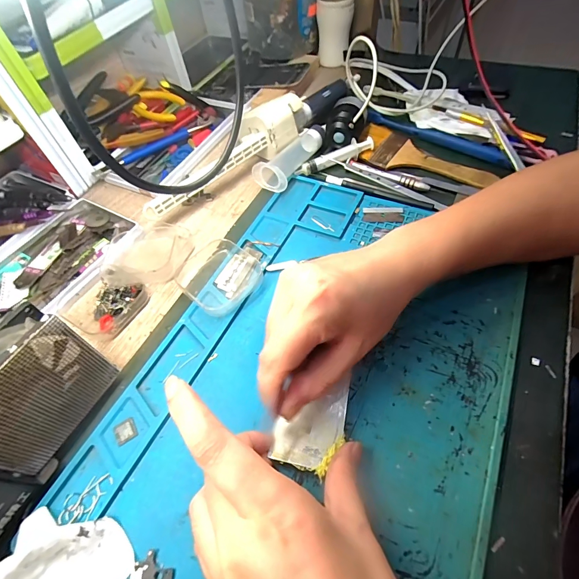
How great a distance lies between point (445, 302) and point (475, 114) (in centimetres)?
28.1

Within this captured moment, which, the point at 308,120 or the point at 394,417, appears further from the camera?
the point at 308,120

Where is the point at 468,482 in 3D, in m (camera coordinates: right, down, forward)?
(0.109, 0.117, 0.206)

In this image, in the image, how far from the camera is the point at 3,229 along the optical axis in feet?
1.122

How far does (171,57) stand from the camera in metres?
0.452

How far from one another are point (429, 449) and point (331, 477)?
0.236 feet

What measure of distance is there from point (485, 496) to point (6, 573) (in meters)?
0.270

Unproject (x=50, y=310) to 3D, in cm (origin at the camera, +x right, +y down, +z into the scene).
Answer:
(-20.7, 1.8, 29.3)

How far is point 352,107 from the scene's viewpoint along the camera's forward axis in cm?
39.5

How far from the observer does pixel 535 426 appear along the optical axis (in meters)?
0.221

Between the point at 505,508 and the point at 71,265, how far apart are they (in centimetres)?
39.7

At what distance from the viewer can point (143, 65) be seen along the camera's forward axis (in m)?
0.481

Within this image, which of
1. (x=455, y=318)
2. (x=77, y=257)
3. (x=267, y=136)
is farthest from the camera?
(x=267, y=136)

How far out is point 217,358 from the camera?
0.265 m

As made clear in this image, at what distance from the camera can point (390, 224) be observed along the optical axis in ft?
1.088

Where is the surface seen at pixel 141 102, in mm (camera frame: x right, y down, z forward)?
(-199, -252, 454)

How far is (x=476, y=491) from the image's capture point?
0.203m

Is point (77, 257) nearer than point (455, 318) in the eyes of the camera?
No

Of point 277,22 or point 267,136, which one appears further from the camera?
point 277,22

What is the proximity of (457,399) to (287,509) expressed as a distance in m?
0.150

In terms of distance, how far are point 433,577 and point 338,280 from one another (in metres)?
0.168

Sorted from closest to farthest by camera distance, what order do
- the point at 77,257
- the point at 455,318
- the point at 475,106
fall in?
the point at 455,318, the point at 77,257, the point at 475,106

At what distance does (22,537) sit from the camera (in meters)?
0.197
